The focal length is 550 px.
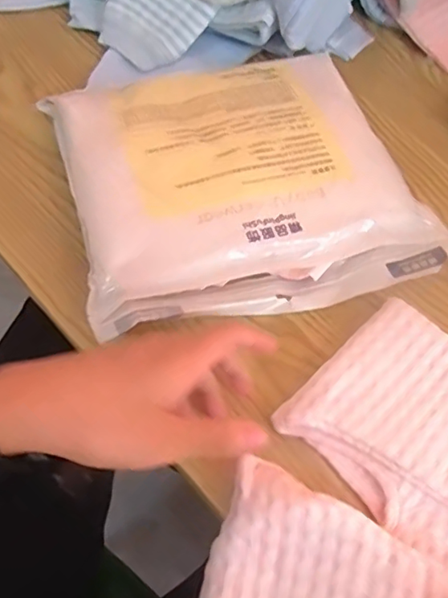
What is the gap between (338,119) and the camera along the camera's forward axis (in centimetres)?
48.0

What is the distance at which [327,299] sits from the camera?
0.431 meters

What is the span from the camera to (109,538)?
1.051m

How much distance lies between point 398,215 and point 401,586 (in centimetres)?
26.6

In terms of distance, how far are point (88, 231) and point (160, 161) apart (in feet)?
0.265

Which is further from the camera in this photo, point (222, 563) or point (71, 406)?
point (222, 563)

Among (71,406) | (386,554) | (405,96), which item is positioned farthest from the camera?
(405,96)

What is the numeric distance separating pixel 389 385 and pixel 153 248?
0.640 ft

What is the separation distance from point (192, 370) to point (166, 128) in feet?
0.781

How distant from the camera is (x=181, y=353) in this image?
0.309 m

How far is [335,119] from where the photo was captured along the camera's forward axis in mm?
479

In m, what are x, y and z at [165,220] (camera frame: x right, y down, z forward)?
(-0.044, -0.059, 0.413)

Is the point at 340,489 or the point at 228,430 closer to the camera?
the point at 228,430

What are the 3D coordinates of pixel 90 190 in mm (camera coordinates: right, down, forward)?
(-107, -87, 442)

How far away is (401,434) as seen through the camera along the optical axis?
368 millimetres

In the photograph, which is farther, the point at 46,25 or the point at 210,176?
the point at 46,25

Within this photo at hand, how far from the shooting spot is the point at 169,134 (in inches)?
17.80

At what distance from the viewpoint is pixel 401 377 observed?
0.392 m

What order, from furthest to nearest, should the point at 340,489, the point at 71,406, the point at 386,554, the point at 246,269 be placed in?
the point at 246,269 → the point at 340,489 → the point at 386,554 → the point at 71,406

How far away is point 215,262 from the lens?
0.405 m

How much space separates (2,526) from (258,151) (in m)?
0.428

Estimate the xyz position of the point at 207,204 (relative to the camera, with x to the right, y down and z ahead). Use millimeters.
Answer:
(-13, -72, 419)

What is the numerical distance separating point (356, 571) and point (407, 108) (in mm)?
436
